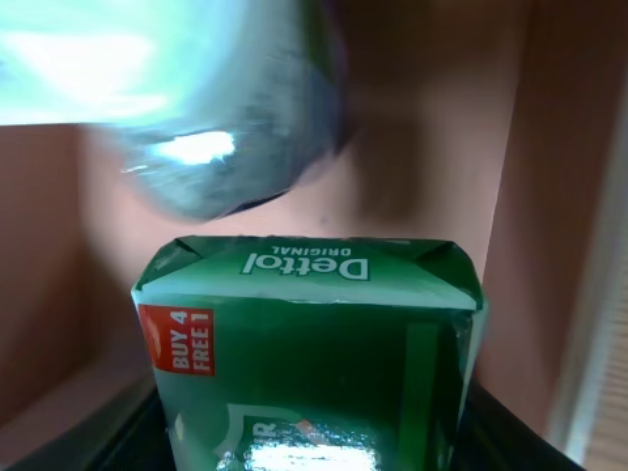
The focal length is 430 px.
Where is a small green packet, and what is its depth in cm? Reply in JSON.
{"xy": [313, 332], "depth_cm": 6.1}
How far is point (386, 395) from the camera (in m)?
0.063
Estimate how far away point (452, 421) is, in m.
0.064
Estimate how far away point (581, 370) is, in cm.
18.5
